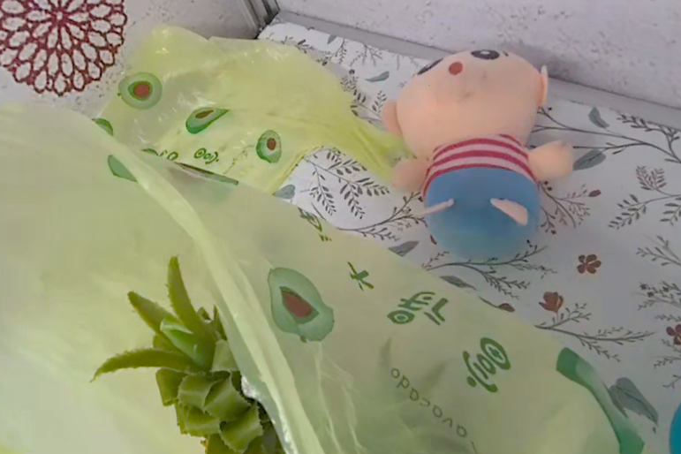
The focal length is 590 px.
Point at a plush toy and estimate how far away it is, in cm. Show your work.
Location: (463, 113)
Opposite edges: (448, 56), (512, 254)
Size in the image = √((512 - 448)² + (254 - 56)²) = 208 px
Actual size ≈ 15.7 cm
Depth = focal length · actual size / size in the image = 590 · 15.7 / 208 = 44.5 cm
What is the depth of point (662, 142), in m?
0.485
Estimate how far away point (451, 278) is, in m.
0.490
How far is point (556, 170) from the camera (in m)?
0.449
